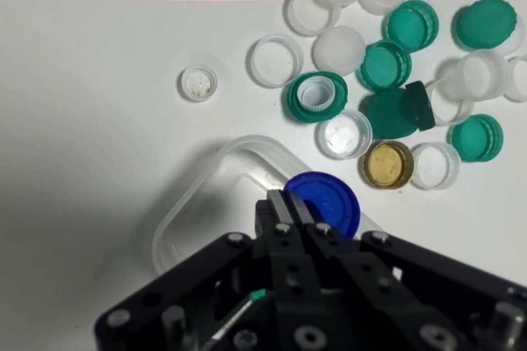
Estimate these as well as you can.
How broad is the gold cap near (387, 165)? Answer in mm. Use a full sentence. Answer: From the image, the width of the gold cap near (387, 165) is estimated at 41 millimeters.
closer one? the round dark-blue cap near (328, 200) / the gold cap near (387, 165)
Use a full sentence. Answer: Of the round dark-blue cap near (328, 200) and the gold cap near (387, 165), the shallower in depth is the round dark-blue cap.
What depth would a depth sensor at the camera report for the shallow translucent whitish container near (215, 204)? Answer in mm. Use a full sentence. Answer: The camera is separated from the shallow translucent whitish container near (215, 204) by 274 millimeters.
